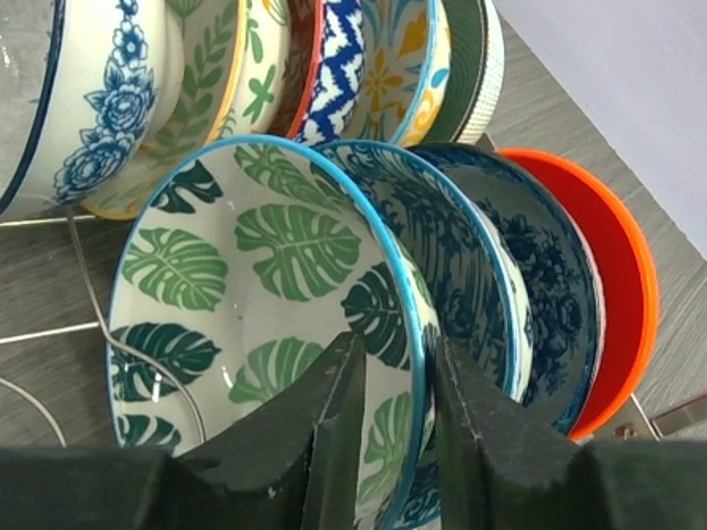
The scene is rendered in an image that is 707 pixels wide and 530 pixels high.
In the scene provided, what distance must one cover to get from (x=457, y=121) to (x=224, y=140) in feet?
0.345

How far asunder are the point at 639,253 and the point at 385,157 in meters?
0.088

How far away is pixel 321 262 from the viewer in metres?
0.195

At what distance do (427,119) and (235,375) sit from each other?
11.7cm

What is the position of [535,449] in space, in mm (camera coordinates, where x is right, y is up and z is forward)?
(23, -23, 77)

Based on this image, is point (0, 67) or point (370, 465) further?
point (0, 67)

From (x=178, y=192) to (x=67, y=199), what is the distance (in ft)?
0.103

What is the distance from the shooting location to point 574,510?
0.131 feet

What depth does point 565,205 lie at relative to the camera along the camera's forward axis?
0.676 feet

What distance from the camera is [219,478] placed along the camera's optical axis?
40mm

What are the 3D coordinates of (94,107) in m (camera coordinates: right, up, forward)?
(-0.066, 0.040, 0.165)

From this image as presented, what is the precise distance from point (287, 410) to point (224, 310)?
121 millimetres

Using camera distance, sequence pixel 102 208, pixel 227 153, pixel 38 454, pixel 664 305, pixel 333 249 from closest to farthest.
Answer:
pixel 38 454, pixel 227 153, pixel 333 249, pixel 102 208, pixel 664 305

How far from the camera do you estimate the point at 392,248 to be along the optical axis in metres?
0.135

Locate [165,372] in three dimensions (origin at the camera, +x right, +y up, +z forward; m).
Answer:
(-0.060, -0.034, 0.203)

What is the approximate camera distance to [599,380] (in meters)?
0.200

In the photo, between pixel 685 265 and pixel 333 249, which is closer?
pixel 333 249

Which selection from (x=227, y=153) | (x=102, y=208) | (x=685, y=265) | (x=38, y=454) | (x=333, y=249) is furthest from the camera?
(x=685, y=265)

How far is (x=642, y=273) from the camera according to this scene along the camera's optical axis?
0.629 ft

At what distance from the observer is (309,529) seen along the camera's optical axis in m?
0.067

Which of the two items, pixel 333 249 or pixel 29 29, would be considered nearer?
pixel 333 249

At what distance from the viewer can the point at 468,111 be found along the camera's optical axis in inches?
9.36
